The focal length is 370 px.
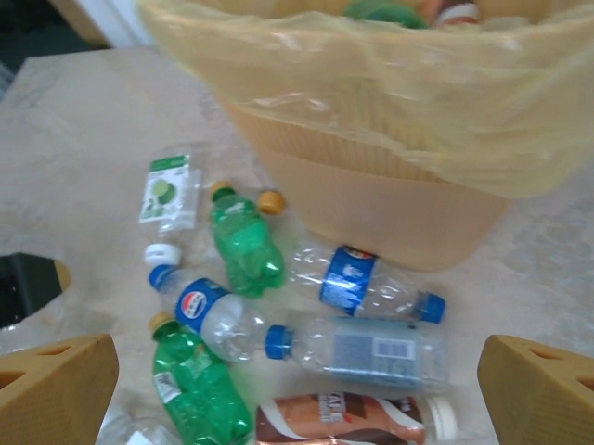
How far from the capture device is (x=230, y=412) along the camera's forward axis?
1.089ft

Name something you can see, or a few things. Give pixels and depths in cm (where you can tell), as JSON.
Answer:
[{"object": "brown-labelled bottle", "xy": [343, 422], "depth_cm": 29.0}, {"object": "white-and-green-labelled bottle", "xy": [168, 190], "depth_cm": 45.8}, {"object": "blue-capped clear bottle", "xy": [371, 352]}, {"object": "blue-labelled bottle", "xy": [209, 316], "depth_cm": 35.1}, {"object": "translucent orange-yellow bag liner", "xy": [390, 93], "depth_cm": 12.4}, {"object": "blue band", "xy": [357, 279]}]

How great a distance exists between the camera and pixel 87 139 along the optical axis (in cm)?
60.0

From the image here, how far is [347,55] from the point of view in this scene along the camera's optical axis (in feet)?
0.399

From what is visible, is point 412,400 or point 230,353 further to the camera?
point 230,353

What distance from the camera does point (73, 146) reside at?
0.601 meters

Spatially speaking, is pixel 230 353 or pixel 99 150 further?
pixel 99 150

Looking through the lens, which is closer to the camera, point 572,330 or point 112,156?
point 572,330

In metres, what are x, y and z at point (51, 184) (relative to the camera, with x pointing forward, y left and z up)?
(0.573, 0.385, 0.057)

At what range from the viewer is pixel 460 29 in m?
0.113

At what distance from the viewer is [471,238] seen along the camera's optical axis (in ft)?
0.952

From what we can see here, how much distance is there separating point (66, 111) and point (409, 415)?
0.707m

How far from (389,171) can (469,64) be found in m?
0.096

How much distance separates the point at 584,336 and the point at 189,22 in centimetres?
39.4

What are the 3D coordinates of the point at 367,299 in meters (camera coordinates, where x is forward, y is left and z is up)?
(0.347, -0.069, -0.076)

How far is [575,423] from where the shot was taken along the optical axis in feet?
0.206

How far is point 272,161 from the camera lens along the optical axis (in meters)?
0.260

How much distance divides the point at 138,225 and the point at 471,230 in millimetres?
411
